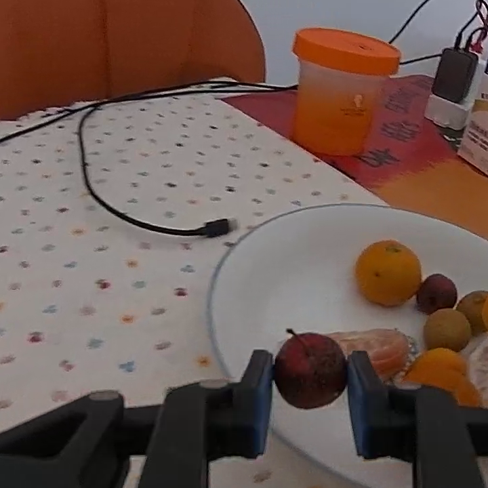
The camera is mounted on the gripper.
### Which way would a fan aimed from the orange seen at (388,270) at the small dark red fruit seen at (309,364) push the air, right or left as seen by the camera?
left

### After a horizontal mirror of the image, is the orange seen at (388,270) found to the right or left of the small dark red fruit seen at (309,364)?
left

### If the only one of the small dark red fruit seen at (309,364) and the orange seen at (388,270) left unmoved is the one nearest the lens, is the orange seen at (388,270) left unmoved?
no

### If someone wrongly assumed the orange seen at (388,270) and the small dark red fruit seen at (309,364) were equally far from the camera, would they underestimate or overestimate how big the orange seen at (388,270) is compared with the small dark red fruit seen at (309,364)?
underestimate

